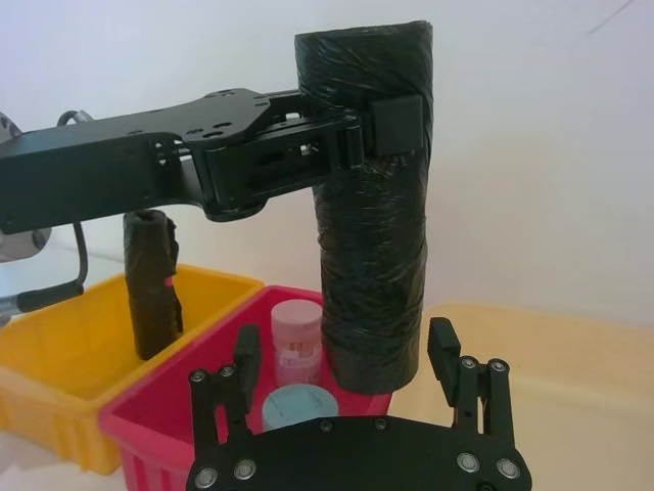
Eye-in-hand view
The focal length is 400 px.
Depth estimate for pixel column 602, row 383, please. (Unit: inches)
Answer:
15.6 inches
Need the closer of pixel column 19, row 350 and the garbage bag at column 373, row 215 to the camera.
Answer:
The garbage bag at column 373, row 215
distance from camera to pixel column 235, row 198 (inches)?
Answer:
4.6 inches
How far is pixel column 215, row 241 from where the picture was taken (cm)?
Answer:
58.9 centimeters
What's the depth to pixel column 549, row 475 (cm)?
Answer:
31.9 centimeters
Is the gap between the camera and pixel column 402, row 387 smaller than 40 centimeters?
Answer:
Yes
